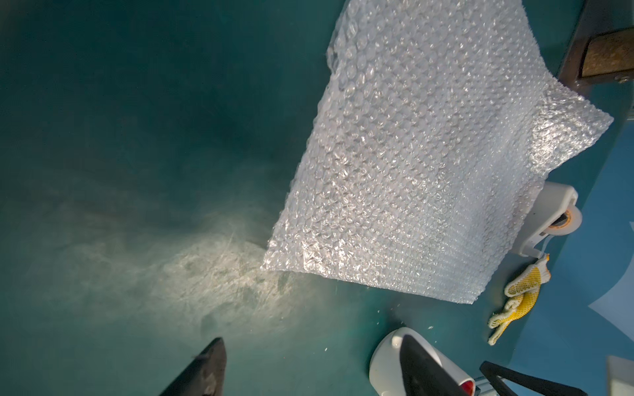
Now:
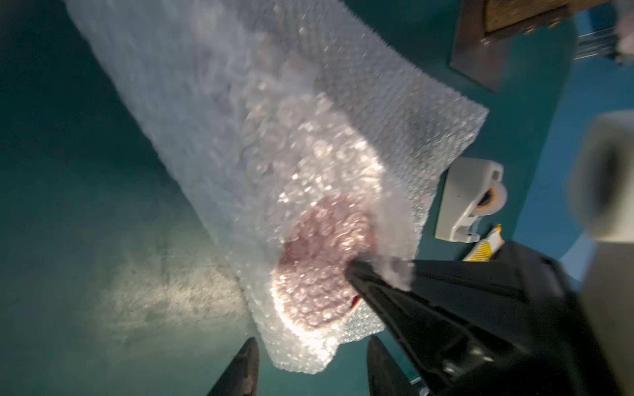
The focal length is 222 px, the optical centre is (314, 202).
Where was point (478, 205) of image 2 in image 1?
[552, 225]
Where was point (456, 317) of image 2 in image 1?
moved
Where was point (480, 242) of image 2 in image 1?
[532, 266]
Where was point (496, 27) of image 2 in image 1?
[591, 73]
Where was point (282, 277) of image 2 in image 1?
moved
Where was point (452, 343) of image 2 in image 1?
moved
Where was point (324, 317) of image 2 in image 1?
moved
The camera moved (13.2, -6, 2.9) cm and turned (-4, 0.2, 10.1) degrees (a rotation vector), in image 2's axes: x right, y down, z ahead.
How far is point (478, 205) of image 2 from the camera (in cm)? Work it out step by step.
In image 1: (552, 225)
Lens distortion: small
Corrected for the turn = (552, 225) rotated by (4, -0.2, -10.1) degrees = (550, 168)
Parallax in x = 550 − 478 = 72 px
Pixels from centre = 550 − 314 = 236 px
Depth = (focal length × move right − pixels from centre × move ahead) / parallax = (222 × 13.2 − 236 × 2.9) / 72 = (2930.4 − 684.4) / 72 = 2246 / 72 = 31.2 cm
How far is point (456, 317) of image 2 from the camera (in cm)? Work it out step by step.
In image 1: it moved, so can't triangulate
Depth by eye ≈ 10.3 cm
